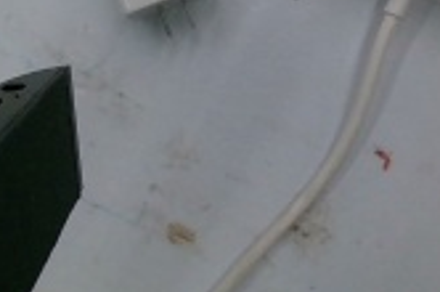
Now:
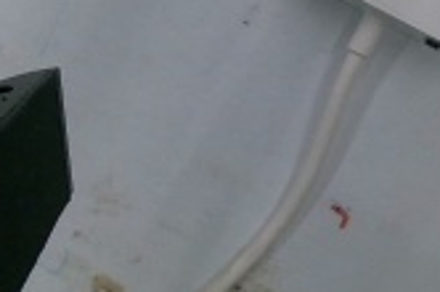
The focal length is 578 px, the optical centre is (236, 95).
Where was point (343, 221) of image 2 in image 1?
[385, 164]
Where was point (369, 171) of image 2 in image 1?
[406, 119]
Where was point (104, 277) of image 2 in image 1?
[178, 225]
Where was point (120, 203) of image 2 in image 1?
[191, 157]
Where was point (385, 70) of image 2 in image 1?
[415, 32]
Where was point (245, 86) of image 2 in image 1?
[296, 51]
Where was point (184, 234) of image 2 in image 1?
[247, 183]
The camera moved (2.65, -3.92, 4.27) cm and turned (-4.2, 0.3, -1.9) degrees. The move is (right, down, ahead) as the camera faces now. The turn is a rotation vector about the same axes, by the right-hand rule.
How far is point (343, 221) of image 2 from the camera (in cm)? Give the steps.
In image 1: (385, 164)
Lens distortion: small
Corrected for the turn = (385, 164) rotated by (4.2, -0.3, 1.9) degrees = (379, 126)
Parallax in y = 126 - 221 = -95 px
Pixels from centre = 126 - 95 = 31 px
Depth = (focal length · move down - pixels from centre · move ahead) / parallax = (578 · (-3.92) - 31 · 4.27) / (-95) = (-2265.76 - 132.37) / (-95) = -2398.13 / (-95) = 25.2 cm
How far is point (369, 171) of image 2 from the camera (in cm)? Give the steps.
In image 1: (406, 119)
Lens distortion: small
Corrected for the turn = (406, 119) rotated by (4.2, -0.3, 1.9) degrees = (402, 82)
Parallax in y = 82 - 171 = -89 px
Pixels from centre = 82 - 95 = -13 px
Depth = (focal length · move down - pixels from centre · move ahead) / parallax = (578 · (-3.92) - (-13) · 4.27) / (-89) = (-2265.76 - (-55.51)) / (-89) = -2210.25 / (-89) = 24.8 cm
